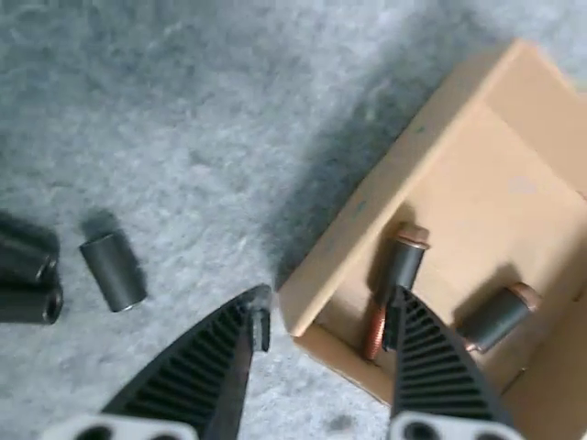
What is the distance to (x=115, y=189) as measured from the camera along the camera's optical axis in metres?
0.19

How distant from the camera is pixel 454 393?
0.08m

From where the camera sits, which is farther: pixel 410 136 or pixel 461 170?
pixel 461 170

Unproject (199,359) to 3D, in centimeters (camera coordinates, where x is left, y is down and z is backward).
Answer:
(2.4, 3.2, -9.4)

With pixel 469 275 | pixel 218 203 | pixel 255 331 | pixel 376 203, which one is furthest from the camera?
pixel 469 275

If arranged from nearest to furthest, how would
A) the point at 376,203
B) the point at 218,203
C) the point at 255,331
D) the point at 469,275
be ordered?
the point at 255,331
the point at 376,203
the point at 218,203
the point at 469,275

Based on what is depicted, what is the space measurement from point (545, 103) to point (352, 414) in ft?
0.61

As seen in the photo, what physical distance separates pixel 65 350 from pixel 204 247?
0.268ft

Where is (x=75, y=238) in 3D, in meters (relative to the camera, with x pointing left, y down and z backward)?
(0.107, 0.009, -0.193)

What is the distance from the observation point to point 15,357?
0.640ft

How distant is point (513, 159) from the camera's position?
226 millimetres

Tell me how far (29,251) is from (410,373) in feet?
0.55

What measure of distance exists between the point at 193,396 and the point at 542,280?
221 millimetres

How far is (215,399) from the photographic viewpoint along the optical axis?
0.290 ft

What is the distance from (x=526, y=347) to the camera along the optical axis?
243mm

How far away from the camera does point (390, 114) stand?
0.21 m

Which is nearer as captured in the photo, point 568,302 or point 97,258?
point 97,258

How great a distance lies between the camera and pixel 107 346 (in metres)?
0.20

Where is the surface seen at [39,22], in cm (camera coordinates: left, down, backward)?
(11.5, -8.6, -17.9)

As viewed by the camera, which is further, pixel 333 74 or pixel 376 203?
pixel 333 74

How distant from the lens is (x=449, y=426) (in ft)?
0.24

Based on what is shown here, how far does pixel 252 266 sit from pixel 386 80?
11.6cm

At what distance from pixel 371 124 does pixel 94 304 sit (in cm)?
16.2
